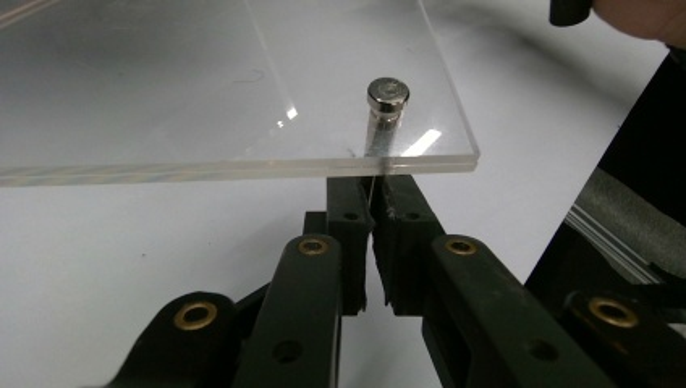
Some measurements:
Depth to the capped standoff seen at (387, 97), please. Tell me briefly. -> The capped standoff seen at (387, 97) sits about 8.8cm away.
At what distance from the camera does the point at (282, 151) appear? Tell me briefly. -> The camera is 14.5cm from the point at (282, 151).
So how far is the capped standoff seen at (387, 97) from the point at (308, 97)? Tell me briefly. -> My estimate is 8.6cm.
How much distance separates the camera from the point at (523, 274)? Tell me briefly. -> It's roughly 14.1cm from the lens.
Which is closer to the camera if you compare the point at (537, 52) and the point at (308, 97)? Tell me briefly. -> The closer one is the point at (308, 97).
What distance is the point at (105, 34) from the camera at? Tell me briefly. -> 15.8cm from the camera.
Less than 10cm between the lens and the point at (630, 78)? -> Nope
